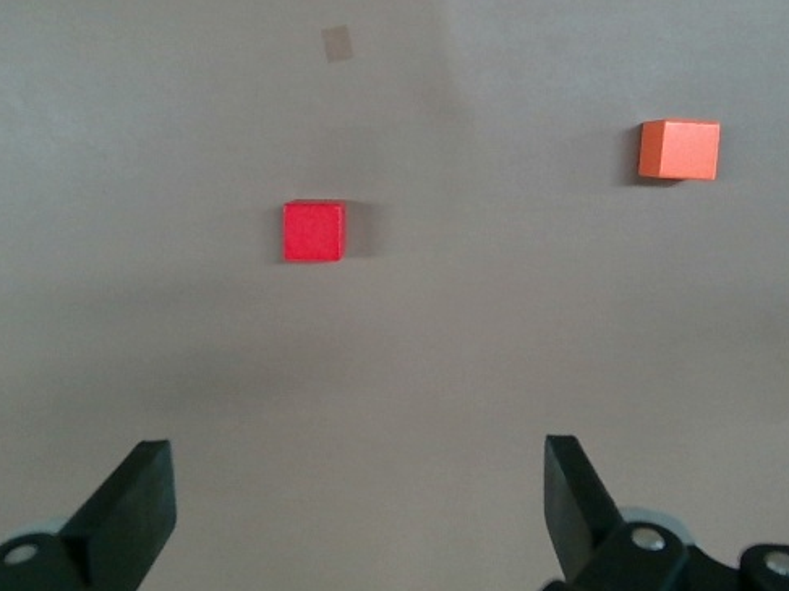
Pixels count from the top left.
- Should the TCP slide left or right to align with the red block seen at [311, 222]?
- Hmm, left.
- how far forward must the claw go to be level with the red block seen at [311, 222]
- The red block seen at [311, 222] is 14.7 in ahead.
